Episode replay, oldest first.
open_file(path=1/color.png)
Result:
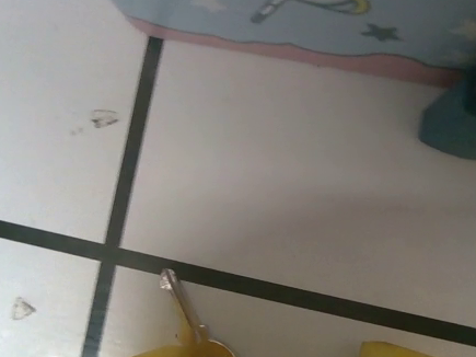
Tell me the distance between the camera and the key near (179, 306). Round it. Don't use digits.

Ten centimetres.

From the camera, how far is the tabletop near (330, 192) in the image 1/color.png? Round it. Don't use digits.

Nine centimetres.

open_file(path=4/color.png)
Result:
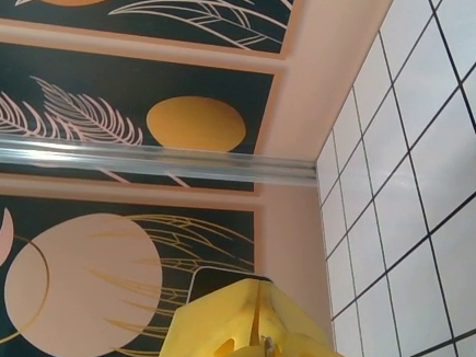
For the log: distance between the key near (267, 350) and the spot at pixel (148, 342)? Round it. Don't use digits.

Sixty-six centimetres.

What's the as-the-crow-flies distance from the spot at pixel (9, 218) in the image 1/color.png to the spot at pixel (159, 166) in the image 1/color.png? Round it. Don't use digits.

Four centimetres.

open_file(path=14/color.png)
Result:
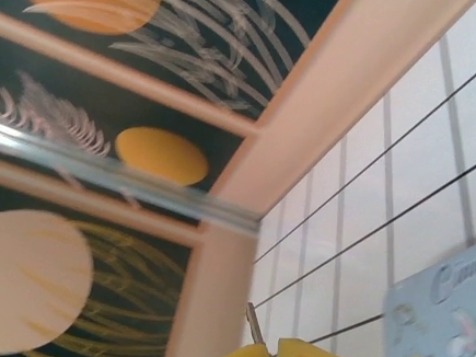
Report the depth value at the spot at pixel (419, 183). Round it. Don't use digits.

Forty-two centimetres.

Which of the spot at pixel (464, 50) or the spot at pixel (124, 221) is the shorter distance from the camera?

The spot at pixel (464, 50).

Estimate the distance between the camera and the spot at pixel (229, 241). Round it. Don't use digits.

Ninety-two centimetres.

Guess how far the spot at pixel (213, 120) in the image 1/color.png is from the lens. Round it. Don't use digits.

Ten centimetres.

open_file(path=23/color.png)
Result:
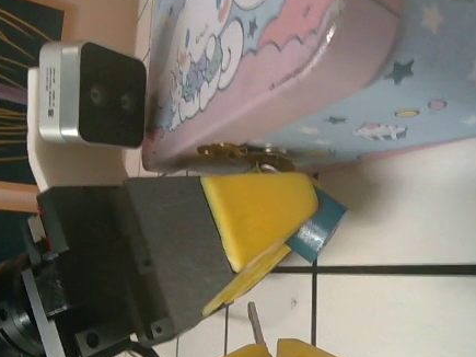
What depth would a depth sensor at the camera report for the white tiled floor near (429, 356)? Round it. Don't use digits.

Fourteen centimetres.

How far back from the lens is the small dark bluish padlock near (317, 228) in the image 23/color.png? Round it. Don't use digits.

Fifteen centimetres.

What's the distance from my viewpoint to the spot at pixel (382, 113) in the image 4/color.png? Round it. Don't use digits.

Fifty-four centimetres.

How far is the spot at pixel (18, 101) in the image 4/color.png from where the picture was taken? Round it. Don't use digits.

Seventy-five centimetres.

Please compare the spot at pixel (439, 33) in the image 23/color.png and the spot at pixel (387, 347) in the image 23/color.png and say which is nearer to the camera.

The spot at pixel (439, 33) in the image 23/color.png.

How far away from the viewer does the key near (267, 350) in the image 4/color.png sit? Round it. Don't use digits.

Eight centimetres.

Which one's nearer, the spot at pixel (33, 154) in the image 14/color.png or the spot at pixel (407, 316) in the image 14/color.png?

The spot at pixel (407, 316) in the image 14/color.png.

